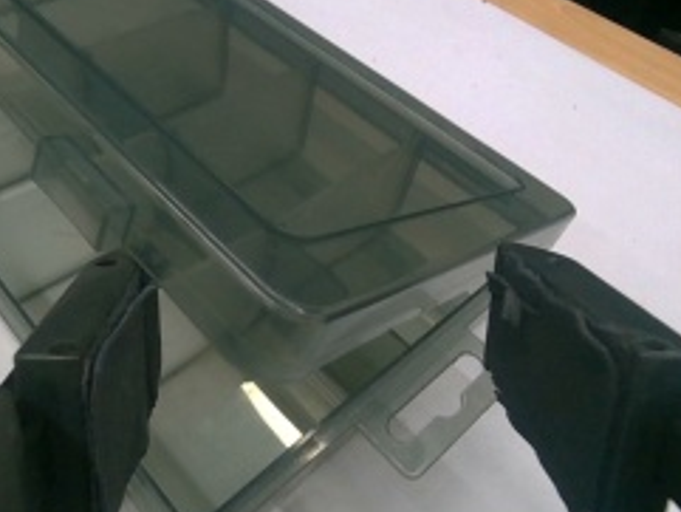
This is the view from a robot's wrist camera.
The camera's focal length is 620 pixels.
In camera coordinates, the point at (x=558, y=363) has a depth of 0.082 m.
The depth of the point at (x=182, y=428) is 0.161 m.
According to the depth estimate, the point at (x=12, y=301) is 0.125 m from the camera.
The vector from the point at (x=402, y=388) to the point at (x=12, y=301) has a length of 0.088 m.
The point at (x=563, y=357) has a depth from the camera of 0.082 m.
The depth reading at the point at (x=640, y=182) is 0.274 m.
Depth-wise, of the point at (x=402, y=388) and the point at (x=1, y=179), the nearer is the point at (x=402, y=388).
